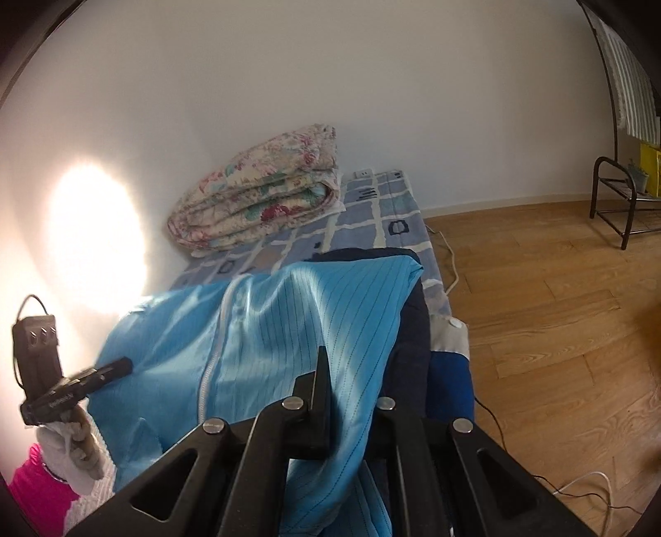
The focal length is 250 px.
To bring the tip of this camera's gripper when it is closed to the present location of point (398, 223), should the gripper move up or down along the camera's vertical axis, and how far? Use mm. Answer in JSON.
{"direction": "up", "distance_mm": 209}

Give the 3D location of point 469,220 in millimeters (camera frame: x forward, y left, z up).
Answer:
(1075, -682, 313)

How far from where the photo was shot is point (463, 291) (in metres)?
0.76

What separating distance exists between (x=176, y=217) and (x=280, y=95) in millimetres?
736

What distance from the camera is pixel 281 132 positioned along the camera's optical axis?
1.06 m

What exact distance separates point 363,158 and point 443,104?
488mm

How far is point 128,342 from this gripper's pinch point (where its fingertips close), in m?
0.25

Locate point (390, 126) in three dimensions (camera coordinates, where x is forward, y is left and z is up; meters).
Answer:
(0.983, -0.279, 0.733)

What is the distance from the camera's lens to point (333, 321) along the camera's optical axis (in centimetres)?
11.7

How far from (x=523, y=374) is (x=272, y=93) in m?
1.45

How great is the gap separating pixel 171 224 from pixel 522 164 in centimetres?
172.1

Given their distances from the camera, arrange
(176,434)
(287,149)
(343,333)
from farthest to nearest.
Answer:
1. (287,149)
2. (176,434)
3. (343,333)

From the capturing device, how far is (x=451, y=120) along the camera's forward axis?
35.55 inches

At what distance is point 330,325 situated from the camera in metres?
0.12

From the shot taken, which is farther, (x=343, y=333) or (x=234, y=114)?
(x=234, y=114)

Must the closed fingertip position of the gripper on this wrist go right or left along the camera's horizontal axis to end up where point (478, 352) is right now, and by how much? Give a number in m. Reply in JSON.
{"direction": "right", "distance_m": 0.398}

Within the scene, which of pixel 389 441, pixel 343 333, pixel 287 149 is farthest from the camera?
pixel 287 149

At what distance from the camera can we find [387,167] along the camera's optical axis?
3.653 feet

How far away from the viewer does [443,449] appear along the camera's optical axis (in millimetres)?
62

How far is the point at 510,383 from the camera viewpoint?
47.9 cm

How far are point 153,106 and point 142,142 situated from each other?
0.768ft

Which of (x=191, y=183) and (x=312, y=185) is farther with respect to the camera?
(x=191, y=183)

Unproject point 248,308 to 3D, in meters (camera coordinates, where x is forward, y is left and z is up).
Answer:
(0.184, 0.062, -0.018)

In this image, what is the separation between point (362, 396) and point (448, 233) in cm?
112.9

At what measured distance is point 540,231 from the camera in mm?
850

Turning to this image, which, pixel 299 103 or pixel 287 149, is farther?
pixel 299 103

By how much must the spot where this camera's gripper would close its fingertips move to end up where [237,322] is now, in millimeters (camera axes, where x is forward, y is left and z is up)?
(55, 72, 7)
